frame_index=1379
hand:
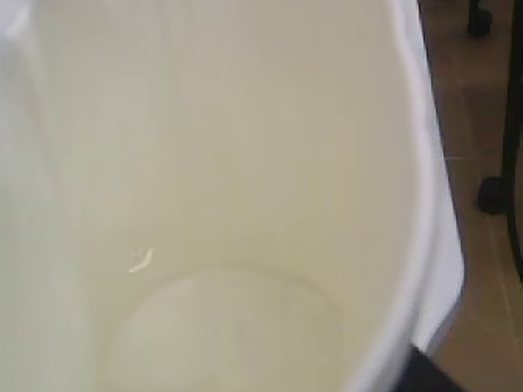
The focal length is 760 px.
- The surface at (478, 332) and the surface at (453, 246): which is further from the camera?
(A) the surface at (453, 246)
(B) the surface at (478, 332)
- B
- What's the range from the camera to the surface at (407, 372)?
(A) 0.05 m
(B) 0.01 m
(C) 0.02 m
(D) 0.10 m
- D
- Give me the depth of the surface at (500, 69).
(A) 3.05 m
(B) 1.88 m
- B
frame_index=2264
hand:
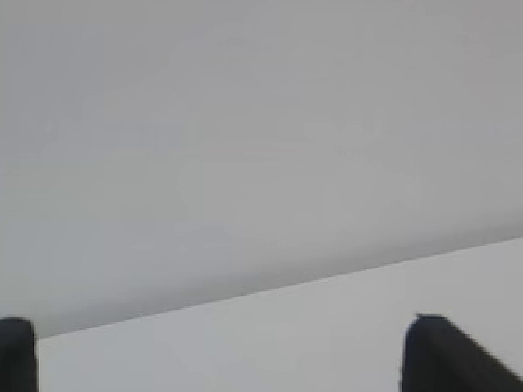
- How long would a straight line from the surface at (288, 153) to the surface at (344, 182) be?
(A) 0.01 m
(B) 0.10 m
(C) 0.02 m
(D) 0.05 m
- D
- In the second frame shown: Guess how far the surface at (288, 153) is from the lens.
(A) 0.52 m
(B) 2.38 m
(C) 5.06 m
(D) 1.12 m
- A
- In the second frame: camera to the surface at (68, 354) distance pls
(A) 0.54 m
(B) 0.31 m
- A
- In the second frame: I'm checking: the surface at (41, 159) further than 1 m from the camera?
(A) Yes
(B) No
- B
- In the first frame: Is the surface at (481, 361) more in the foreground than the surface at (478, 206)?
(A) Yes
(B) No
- A
